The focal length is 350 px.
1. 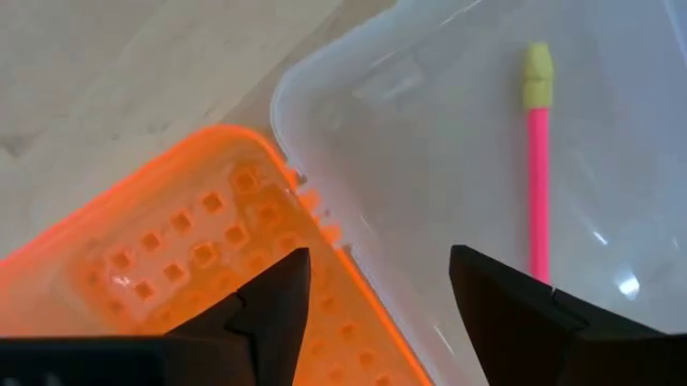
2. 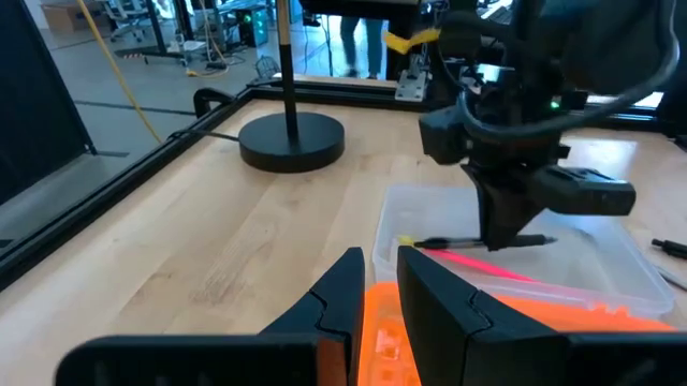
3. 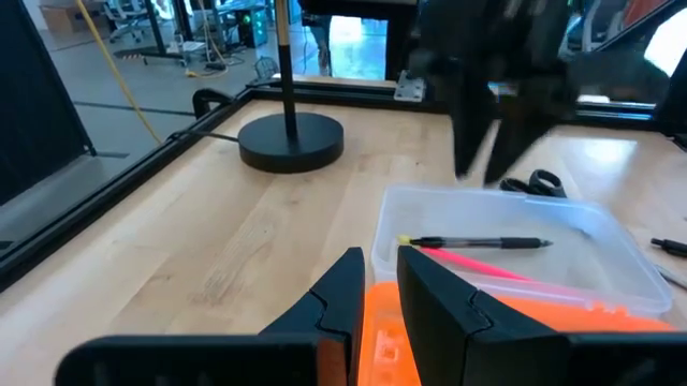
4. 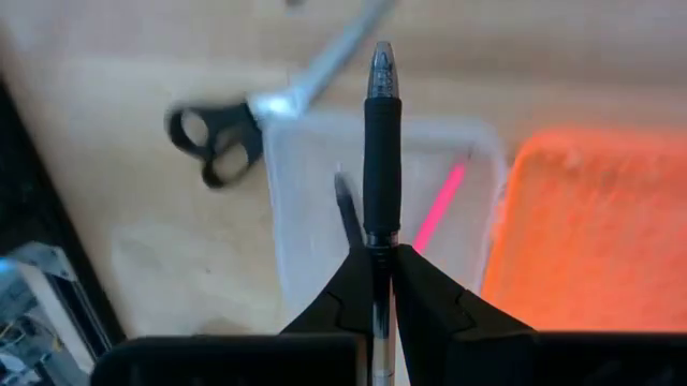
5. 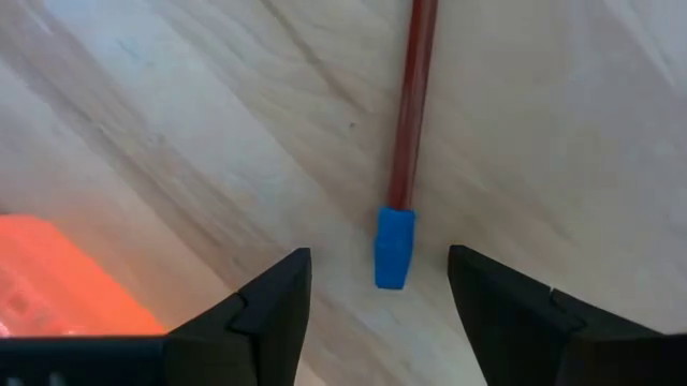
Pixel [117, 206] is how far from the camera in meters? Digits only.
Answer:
0.114
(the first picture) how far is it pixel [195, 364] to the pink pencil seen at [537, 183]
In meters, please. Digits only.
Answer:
0.151
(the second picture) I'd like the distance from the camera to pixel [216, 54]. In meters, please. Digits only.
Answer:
4.298
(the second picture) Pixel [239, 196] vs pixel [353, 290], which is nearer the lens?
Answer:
pixel [353, 290]
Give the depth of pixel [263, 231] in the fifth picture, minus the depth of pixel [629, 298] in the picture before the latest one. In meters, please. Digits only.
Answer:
-0.088
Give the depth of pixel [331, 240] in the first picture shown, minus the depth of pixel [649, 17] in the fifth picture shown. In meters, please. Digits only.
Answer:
0.059
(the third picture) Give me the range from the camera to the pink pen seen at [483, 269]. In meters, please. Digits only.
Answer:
0.313
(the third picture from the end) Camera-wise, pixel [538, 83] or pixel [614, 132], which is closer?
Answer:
pixel [538, 83]
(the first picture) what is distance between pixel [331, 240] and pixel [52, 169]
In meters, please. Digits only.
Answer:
0.127
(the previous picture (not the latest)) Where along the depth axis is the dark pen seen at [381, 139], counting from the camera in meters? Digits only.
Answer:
0.096
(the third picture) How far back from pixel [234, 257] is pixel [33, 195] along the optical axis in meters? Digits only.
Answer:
1.610
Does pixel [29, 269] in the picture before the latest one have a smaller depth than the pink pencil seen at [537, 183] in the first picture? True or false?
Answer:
False.
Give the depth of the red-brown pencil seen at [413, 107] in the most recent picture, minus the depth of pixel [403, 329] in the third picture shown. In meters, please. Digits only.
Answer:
-0.161
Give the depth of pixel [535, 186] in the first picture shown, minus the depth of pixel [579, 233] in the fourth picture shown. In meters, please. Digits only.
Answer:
-0.043
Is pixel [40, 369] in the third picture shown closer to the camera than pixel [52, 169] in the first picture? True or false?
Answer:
False.
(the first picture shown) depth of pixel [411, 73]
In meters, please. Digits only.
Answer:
0.141
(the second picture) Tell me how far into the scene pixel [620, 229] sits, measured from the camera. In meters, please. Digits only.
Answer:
0.366
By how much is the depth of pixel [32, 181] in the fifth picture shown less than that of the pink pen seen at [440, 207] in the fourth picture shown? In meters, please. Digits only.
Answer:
0.105
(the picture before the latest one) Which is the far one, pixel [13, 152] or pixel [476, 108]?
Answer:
pixel [13, 152]
